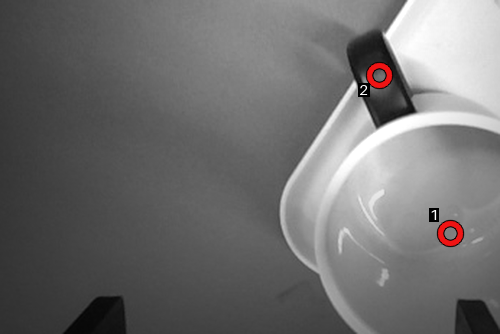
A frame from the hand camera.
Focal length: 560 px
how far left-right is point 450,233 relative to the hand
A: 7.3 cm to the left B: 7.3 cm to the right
B: 7.3 cm to the right
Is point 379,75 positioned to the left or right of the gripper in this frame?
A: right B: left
A: right
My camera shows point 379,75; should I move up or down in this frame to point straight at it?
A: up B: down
A: up
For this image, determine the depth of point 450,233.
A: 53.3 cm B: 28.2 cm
B: 28.2 cm
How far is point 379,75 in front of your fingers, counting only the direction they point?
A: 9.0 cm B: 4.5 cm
B: 4.5 cm
